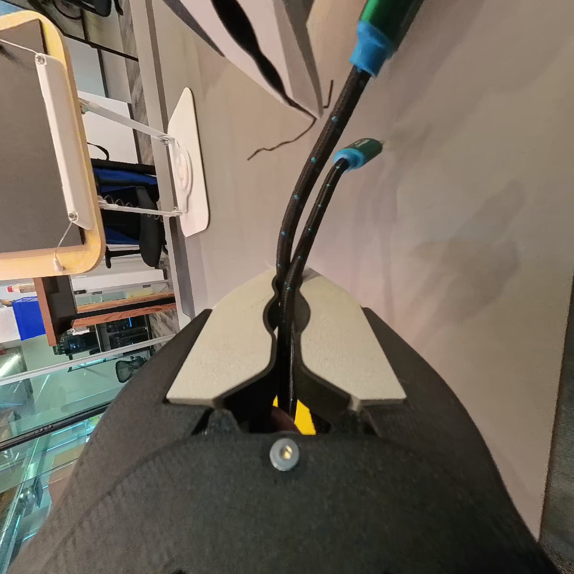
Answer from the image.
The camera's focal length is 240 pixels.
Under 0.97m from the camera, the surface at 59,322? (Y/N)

N

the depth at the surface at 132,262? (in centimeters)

Approx. 393.8cm

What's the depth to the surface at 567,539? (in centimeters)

Approx. 12.0cm

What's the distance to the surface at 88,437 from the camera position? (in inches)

Approx. 160.1in

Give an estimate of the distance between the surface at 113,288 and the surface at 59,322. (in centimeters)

Approx. 236.4cm

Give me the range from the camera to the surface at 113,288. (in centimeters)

Approx. 347.8cm

